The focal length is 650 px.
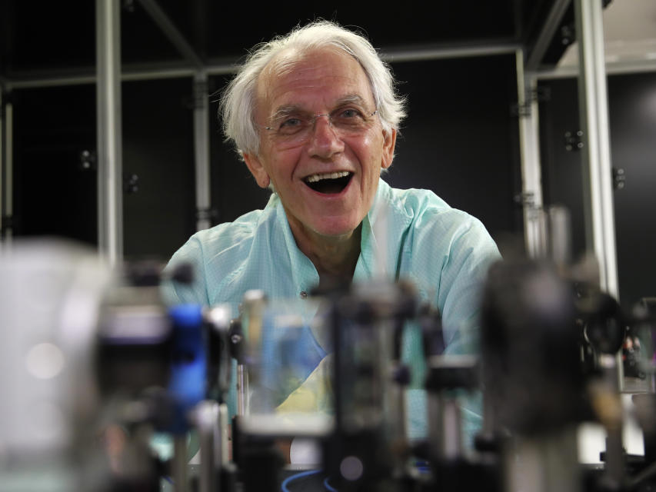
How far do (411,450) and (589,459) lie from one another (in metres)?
0.59

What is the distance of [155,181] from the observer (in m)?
3.30

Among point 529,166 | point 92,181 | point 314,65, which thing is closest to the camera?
point 314,65

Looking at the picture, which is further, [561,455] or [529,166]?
[529,166]

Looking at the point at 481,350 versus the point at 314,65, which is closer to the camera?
the point at 481,350

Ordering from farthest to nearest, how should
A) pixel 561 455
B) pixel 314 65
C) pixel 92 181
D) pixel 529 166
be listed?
pixel 529 166
pixel 92 181
pixel 314 65
pixel 561 455

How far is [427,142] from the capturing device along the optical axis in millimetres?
3446

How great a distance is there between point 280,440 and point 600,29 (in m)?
2.57

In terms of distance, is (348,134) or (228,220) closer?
(348,134)

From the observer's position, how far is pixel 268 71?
5.54ft

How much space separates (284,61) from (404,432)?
1.21m

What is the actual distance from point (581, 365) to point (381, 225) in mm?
224

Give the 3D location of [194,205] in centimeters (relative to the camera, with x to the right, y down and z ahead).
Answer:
(-72, -22, 348)

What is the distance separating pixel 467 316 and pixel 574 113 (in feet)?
6.65

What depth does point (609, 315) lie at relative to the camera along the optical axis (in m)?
0.69

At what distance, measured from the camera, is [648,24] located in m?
2.89

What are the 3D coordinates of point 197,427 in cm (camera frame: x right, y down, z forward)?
(-12, 17, 60)

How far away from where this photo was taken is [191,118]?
355cm

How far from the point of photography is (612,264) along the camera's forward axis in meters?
2.79

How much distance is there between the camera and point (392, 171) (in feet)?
11.3

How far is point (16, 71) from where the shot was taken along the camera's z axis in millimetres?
3118

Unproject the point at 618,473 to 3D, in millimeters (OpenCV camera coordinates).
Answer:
(282, 221, 638)

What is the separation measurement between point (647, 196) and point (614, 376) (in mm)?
2665
